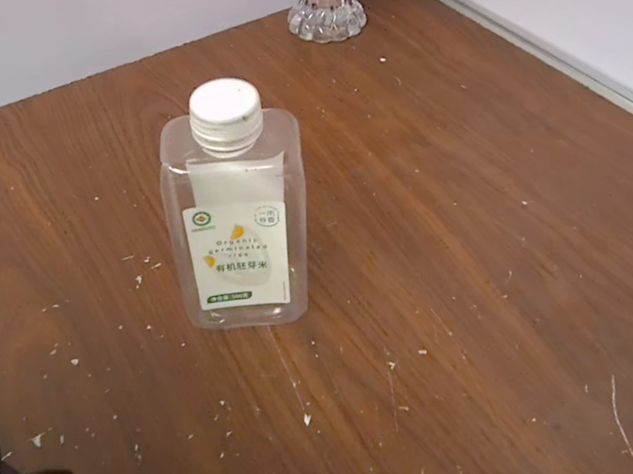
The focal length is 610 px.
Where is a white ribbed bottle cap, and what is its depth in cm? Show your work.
Position in the image: (222, 103)
Edges: (224, 78), (229, 156)
Span in pixels = √((229 − 224)² + (156 − 78)²) = 78 px
Physical span ≈ 4.4 cm
Depth = focal length × physical span ÷ span in pixels = 610 × 4.4 ÷ 78 = 34.4 cm
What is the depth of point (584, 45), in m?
0.631
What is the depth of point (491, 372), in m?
0.400
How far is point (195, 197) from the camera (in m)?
0.347
